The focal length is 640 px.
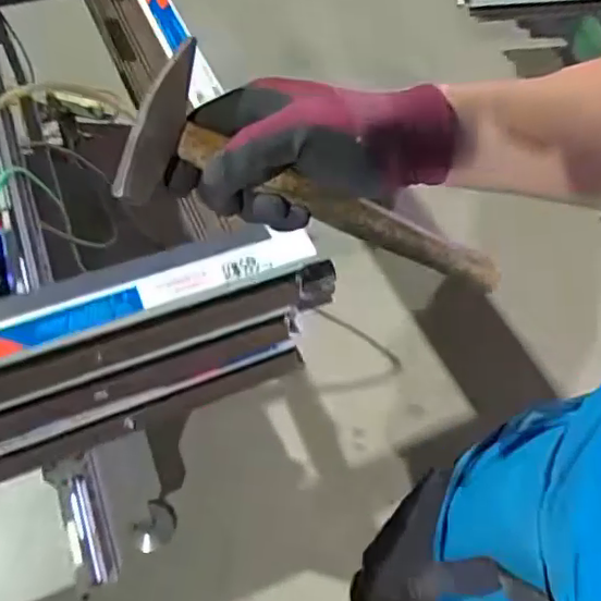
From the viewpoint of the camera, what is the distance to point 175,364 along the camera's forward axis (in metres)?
0.599

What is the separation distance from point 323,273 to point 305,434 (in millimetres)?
771

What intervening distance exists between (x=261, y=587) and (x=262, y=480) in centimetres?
23.0

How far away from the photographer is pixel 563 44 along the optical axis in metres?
2.553

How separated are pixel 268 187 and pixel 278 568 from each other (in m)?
1.205

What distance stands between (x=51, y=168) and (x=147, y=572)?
1132 mm

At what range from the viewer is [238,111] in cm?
39.7

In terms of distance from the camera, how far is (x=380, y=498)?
144.5 centimetres

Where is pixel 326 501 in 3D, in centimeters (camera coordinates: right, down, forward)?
(5.7, 45.0, 143.5)

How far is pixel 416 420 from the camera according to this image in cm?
152.6

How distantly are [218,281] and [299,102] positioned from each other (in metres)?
0.188

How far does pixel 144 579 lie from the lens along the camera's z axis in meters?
1.366

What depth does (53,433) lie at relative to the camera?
0.591 metres

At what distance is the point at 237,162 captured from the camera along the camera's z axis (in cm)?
36.5

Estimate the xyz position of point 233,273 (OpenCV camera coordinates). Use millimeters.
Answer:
(-54, -21, 512)

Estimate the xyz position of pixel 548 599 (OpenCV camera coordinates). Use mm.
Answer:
(146, 176, 377)

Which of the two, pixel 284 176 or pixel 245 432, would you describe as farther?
pixel 245 432

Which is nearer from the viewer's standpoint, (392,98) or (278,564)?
(392,98)

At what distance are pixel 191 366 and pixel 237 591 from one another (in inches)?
38.75

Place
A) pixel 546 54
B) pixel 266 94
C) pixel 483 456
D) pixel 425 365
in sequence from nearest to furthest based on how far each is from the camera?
pixel 266 94 → pixel 483 456 → pixel 425 365 → pixel 546 54

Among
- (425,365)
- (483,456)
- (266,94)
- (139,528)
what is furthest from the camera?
(425,365)

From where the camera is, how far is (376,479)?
1.463m
